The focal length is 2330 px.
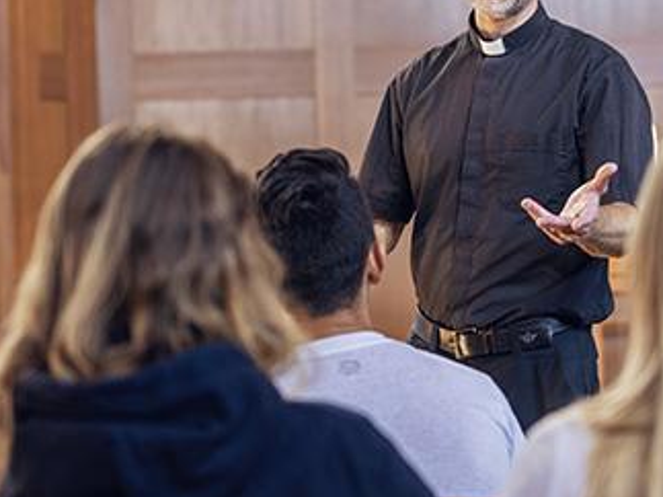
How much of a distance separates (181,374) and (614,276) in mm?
4534

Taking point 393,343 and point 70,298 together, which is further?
point 393,343

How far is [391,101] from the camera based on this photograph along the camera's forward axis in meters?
4.76

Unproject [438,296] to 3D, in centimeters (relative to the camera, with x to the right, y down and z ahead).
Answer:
(21, 9, 459)

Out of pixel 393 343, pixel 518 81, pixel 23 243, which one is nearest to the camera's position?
pixel 393 343

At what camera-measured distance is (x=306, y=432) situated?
226cm

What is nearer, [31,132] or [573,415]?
[573,415]

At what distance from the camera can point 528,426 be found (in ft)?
15.0

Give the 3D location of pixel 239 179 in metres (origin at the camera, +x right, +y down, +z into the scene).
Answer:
(-0.09, -0.07, 2.34)

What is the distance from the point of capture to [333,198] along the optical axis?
136 inches

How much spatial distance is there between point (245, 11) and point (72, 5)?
2.11ft

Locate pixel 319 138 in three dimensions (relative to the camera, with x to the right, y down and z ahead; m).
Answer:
(-0.05, -0.41, 8.61)

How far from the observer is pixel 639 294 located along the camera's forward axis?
223 centimetres

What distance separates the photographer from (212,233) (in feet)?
7.47

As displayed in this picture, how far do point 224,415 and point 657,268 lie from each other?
428 mm

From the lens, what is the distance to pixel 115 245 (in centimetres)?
226

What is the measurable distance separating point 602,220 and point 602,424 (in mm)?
2054

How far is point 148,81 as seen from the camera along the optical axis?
8691mm

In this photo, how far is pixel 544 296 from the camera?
4490 millimetres

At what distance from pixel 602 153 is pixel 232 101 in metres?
4.28

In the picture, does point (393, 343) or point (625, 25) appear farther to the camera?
point (625, 25)

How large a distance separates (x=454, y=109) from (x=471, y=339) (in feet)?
1.51

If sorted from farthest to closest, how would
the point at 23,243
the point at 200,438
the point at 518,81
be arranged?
1. the point at 23,243
2. the point at 518,81
3. the point at 200,438
